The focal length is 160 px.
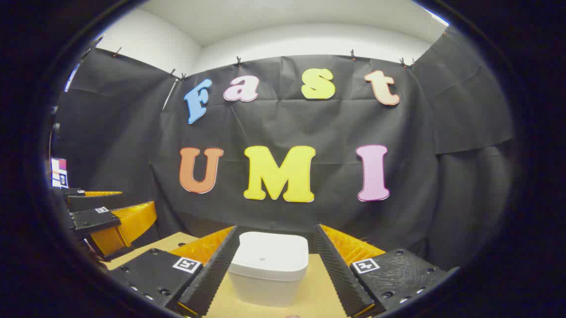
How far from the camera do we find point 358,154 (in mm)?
684

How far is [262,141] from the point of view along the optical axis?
795 millimetres

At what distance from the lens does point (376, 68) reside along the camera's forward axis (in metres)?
0.70

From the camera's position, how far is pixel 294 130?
30.79 inches

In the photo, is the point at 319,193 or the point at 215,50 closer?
the point at 319,193

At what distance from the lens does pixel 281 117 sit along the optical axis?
0.81 metres

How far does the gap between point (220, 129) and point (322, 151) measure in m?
0.58

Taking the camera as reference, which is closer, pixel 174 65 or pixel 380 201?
pixel 380 201

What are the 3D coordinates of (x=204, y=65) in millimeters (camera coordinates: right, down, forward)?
(-815, -1113, 1199)

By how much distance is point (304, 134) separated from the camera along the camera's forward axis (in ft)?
2.53

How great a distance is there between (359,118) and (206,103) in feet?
3.10

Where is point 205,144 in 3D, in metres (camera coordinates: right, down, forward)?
(-0.460, -0.101, 0.852)

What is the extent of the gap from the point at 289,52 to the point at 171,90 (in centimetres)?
97.5

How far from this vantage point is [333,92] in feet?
2.52

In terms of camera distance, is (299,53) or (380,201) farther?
(299,53)

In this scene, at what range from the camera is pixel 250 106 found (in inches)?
33.28

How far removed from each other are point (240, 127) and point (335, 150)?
0.52 m
